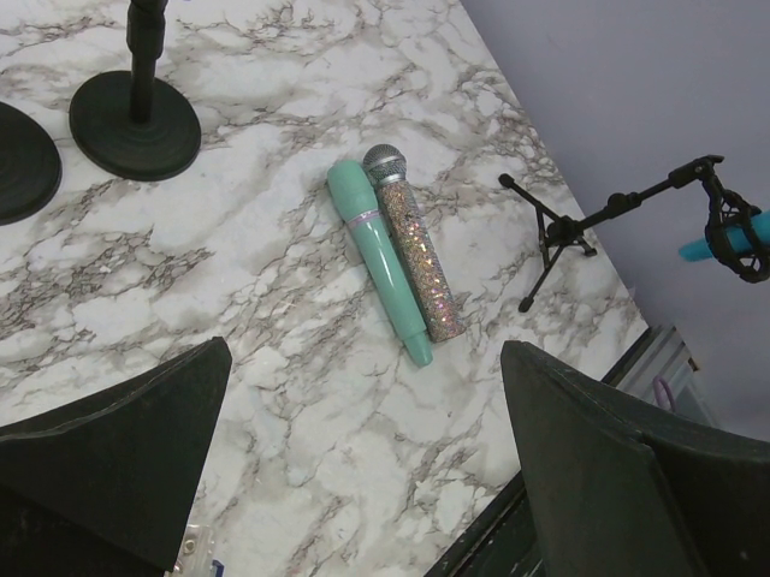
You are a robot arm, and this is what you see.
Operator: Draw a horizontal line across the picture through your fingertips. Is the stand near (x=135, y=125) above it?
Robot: Yes.
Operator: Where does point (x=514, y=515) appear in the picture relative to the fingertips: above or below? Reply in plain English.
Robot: Point (x=514, y=515) appears below the fingertips in the picture.
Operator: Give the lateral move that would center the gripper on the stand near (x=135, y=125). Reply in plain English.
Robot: 224 mm left or so.
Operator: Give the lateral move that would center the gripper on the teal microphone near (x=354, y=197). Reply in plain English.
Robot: 29 mm left or so.
